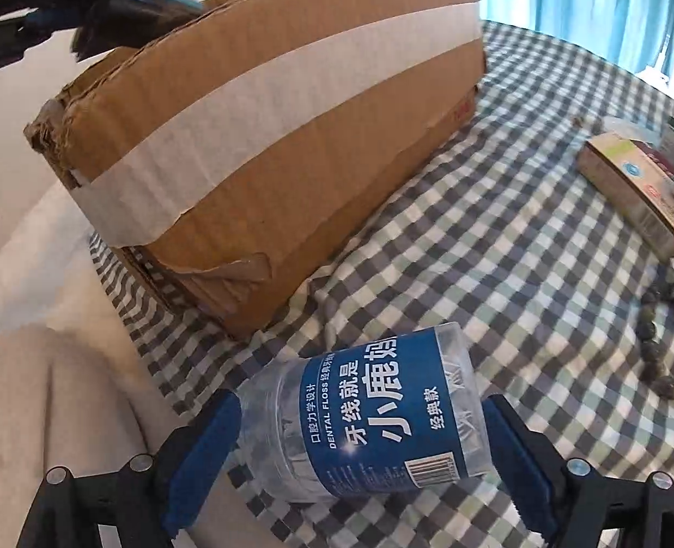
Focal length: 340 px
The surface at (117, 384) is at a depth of 180 mm.
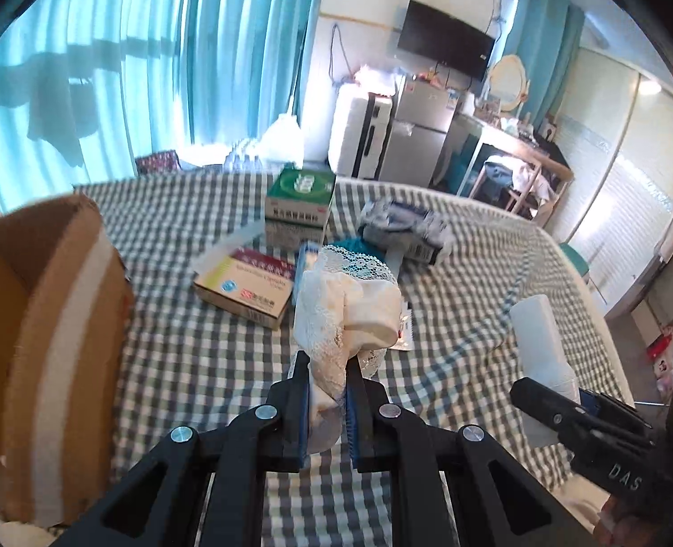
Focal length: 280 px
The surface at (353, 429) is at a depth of 73 mm.
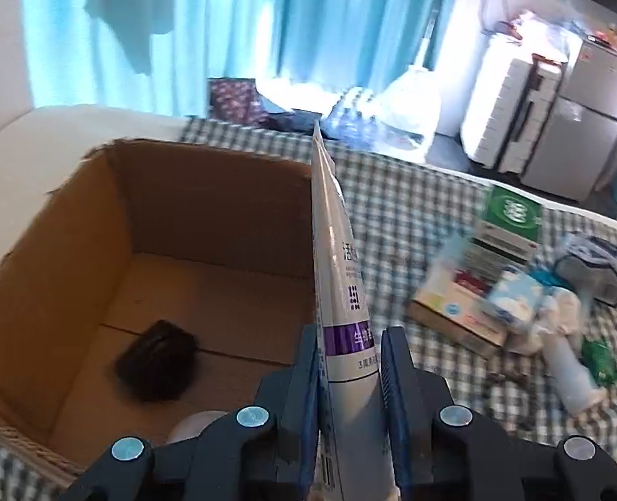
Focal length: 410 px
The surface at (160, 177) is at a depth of 367 mm.
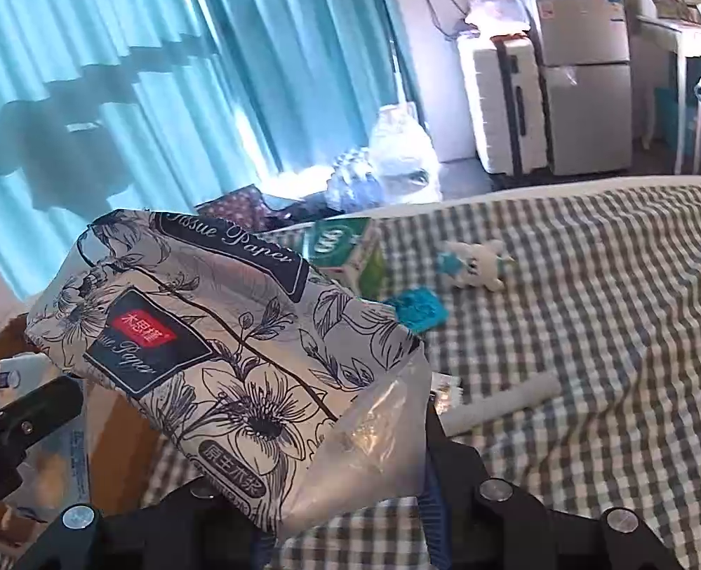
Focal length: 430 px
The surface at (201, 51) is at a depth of 1808 mm.
